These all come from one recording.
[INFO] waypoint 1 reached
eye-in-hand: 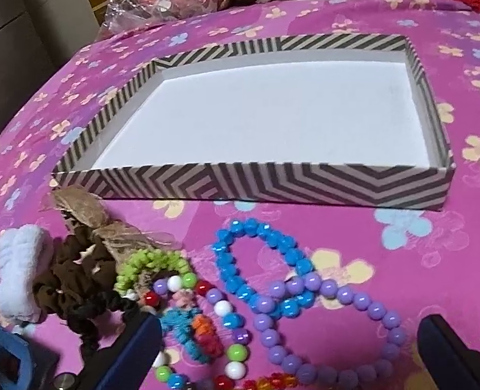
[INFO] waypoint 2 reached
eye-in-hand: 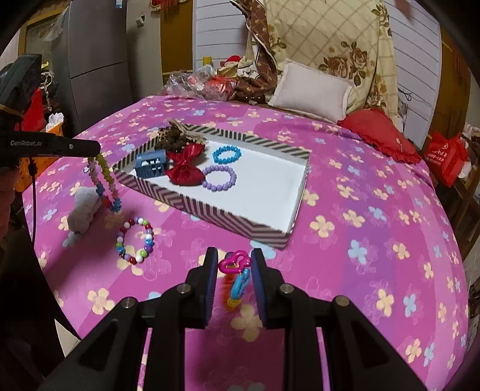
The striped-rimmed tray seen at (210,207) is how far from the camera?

9.0 inches

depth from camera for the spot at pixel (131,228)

9.6 inches

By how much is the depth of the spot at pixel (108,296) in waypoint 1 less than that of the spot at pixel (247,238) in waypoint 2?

3.3 inches

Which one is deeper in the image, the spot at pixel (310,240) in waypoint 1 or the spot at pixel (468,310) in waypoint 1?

the spot at pixel (310,240) in waypoint 1

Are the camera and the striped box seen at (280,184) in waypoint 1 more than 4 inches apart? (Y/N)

Y

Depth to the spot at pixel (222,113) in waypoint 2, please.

24.6 inches

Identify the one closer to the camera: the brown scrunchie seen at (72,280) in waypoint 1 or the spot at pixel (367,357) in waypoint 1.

the spot at pixel (367,357) in waypoint 1

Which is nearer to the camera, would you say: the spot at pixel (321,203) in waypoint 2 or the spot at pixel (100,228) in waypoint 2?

the spot at pixel (100,228) in waypoint 2

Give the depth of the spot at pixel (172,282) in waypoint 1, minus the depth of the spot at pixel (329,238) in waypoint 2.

-2.7 inches

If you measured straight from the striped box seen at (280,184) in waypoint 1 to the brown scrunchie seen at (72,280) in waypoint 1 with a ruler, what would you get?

5.8 inches

